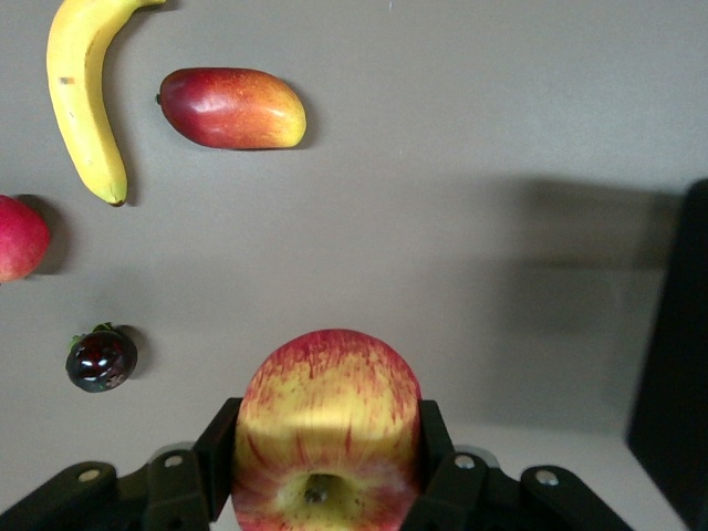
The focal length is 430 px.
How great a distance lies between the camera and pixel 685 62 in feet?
1.205

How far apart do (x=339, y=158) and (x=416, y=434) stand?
1.005 ft

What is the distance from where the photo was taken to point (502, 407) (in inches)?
17.90

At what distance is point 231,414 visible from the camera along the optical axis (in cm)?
14.4

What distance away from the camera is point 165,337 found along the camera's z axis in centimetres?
44.5

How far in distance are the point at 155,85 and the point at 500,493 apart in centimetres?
41.8

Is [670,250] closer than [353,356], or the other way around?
[353,356]

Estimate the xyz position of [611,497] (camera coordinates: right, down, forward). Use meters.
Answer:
(0.286, 0.256, 0.479)

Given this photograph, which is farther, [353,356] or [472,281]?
[472,281]

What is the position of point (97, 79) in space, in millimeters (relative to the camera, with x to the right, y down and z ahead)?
(-230, -169, 376)

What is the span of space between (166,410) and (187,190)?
24.2 centimetres

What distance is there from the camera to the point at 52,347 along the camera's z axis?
451 mm

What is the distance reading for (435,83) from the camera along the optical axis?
377 mm

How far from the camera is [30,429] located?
477mm

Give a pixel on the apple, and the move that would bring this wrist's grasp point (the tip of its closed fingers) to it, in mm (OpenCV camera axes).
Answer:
[325, 426], offset (1, -17, -39)

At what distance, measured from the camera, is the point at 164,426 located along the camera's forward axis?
1.547 ft

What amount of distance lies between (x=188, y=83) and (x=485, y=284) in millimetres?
316

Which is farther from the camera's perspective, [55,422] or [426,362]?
[55,422]
